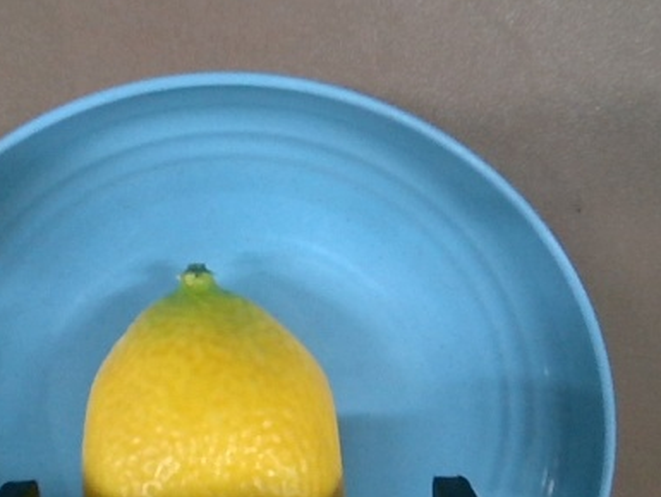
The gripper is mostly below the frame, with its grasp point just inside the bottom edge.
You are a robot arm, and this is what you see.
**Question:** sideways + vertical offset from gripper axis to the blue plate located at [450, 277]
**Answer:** Move 5.4 centimeters to the right and 5.0 centimeters up.

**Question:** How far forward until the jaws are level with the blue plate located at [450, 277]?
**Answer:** Around 1.2 centimeters to go.

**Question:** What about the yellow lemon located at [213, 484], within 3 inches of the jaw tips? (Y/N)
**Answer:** Y.

